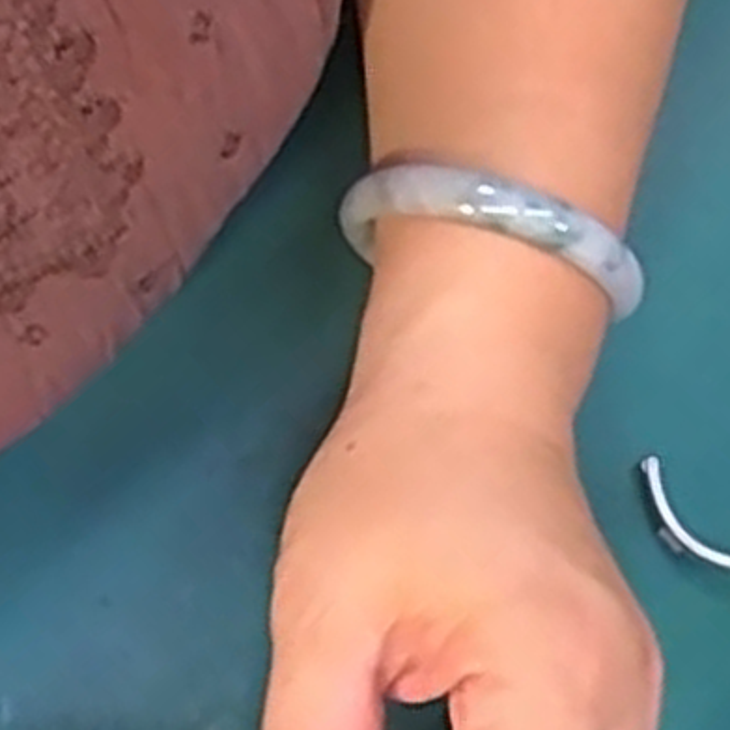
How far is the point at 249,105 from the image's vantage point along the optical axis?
0.929 ft

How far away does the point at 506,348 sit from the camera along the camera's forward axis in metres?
0.269

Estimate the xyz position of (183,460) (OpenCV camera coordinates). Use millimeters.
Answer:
(-45, 23, 339)

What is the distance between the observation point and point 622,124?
295 millimetres

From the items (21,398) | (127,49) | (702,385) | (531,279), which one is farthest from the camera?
(702,385)

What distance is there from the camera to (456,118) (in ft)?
0.946

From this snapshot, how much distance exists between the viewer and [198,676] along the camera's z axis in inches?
13.23

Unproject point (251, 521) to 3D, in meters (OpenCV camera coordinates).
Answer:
(-0.028, 0.038, 0.340)

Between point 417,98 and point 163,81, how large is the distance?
65mm

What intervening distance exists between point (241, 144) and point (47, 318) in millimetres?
56

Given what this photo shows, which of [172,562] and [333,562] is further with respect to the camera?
[172,562]

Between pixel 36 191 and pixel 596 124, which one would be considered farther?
pixel 596 124

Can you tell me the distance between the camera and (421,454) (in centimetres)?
25.0

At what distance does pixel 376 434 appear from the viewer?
0.851ft

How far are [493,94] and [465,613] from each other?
110 millimetres

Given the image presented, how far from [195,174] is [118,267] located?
0.087 ft

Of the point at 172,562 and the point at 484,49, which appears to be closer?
the point at 484,49

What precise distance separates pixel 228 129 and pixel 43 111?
0.049 meters

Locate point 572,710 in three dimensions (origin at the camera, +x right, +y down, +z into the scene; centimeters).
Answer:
(3.4, 5.6, 22.8)

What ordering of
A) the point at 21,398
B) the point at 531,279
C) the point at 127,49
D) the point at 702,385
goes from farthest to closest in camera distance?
the point at 702,385
the point at 21,398
the point at 531,279
the point at 127,49

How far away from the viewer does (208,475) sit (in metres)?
0.339

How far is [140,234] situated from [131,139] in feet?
0.096

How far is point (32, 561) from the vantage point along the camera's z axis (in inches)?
13.15
